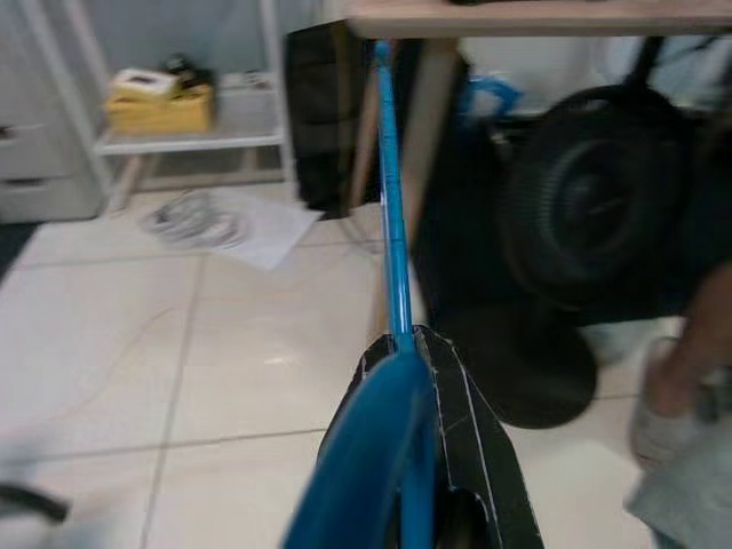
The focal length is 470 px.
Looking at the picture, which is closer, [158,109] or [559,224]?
[559,224]

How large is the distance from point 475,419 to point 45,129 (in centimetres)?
132.8

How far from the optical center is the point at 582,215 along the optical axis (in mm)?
699

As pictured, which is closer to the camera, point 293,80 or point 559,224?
point 559,224

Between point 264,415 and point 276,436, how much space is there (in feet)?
0.16

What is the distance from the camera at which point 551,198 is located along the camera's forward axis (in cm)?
66.9

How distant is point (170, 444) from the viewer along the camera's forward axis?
0.86 meters

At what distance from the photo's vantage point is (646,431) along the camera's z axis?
0.84 metres

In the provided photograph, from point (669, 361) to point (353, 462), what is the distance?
0.93 m

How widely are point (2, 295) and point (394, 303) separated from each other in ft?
4.38

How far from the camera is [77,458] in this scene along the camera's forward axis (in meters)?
0.85

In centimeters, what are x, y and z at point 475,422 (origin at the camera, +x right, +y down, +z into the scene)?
(1.7, 2.3, 7.2)

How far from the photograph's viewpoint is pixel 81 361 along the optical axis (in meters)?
0.98

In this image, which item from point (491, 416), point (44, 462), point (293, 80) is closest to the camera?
point (491, 416)

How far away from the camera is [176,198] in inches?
52.55

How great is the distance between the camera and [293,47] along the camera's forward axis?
1.10m

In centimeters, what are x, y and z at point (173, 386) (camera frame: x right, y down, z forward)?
(-39.9, 22.8, 94.1)

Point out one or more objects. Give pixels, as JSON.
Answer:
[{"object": "blue hanger", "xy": [392, 253]}]
